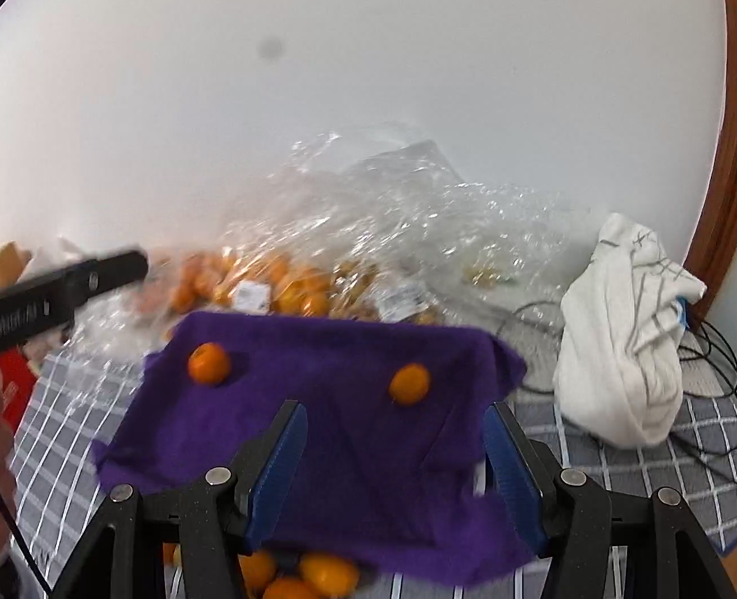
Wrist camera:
Question: i need the depth for point (630, 222)
I need it in cm. No need to be exact. Tell me briefly.
Answer: Roughly 36 cm from the viewpoint.

Question: what depth is point (490, 103) at
I need it in cm. No need to be exact. Tell me briefly.
Answer: 33 cm, roughly.

Question: Which is the more distant of point (580, 205) and point (458, 378)? Tell me briefly.
Answer: Point (580, 205).

Question: How far are point (162, 96) and point (447, 189) from each other in cm? No need to be exact. Tell me briefly.
Answer: Roughly 41 cm.

Question: Quick sanity check: point (162, 96) more than 21 cm out from the camera? Answer yes or no.
Answer: yes

Question: Camera distance of point (447, 189) in cm? No need to be exact. Tell me briefly.
Answer: 36 cm, roughly.

Question: What is the depth value of point (592, 86) in cm? No need to be exact. Tell me briefly.
Answer: I'd say 29 cm.

